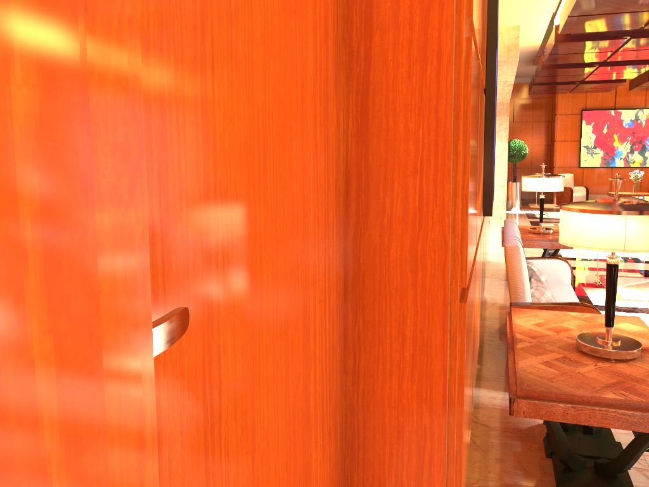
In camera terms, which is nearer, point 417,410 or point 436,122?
point 436,122

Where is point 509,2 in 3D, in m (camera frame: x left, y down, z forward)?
(-3.25, -3.84, 9.89)

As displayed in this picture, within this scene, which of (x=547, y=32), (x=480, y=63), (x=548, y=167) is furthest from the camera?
(x=548, y=167)

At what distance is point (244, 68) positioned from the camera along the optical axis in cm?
104

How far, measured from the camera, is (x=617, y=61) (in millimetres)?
11312

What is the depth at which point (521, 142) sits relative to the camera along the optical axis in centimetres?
1519

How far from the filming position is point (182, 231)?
85cm

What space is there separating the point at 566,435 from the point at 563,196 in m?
14.9

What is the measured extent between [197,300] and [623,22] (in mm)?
8425

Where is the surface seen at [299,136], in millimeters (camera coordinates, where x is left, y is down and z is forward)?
(59, -202, 1335)

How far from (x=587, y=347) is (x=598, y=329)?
467mm

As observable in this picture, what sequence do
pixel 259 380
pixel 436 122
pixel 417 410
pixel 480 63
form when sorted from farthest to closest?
1. pixel 480 63
2. pixel 417 410
3. pixel 436 122
4. pixel 259 380

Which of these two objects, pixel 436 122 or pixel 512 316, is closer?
pixel 436 122

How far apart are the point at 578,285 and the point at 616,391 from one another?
475 centimetres

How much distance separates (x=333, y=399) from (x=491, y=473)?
4.59 feet

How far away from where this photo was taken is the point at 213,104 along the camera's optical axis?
928 millimetres

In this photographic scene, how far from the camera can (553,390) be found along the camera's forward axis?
2.14 metres

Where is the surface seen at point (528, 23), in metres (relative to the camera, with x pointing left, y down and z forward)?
(-4.16, -4.03, 11.47)

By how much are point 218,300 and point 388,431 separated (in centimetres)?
104

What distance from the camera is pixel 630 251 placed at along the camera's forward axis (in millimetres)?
2272

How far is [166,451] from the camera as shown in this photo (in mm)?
821

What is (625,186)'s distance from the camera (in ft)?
55.1

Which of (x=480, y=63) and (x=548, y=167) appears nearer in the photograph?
(x=480, y=63)
